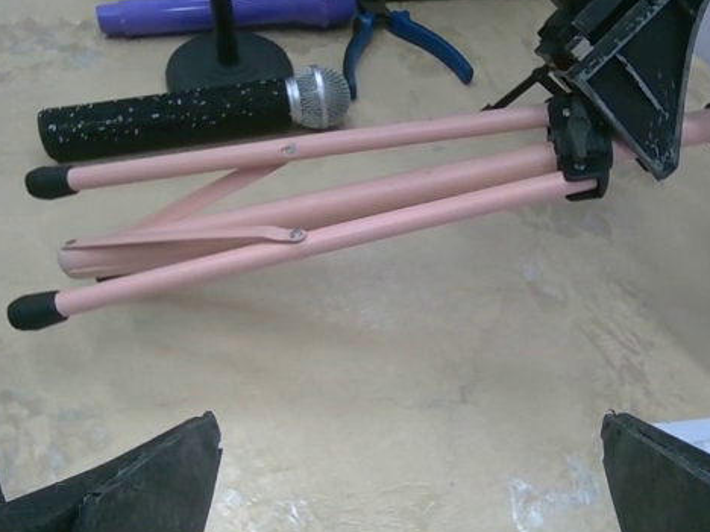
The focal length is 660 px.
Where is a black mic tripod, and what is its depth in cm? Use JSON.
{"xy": [223, 58], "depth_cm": 56.2}
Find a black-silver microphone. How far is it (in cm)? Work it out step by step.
Location: (184, 118)
Edges: (42, 142), (348, 92)
Span in pixels = √((348 - 42)² + (142 - 92)²) = 310 px
Actual span ≈ 23.2 cm
Depth = focal length · actual span / span in pixels = 660 · 23.2 / 310 = 49.4 cm
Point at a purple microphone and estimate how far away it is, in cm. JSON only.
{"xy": [313, 0], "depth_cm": 61.3}
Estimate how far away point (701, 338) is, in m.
0.468
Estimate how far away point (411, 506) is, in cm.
37.4
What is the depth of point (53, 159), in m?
0.495
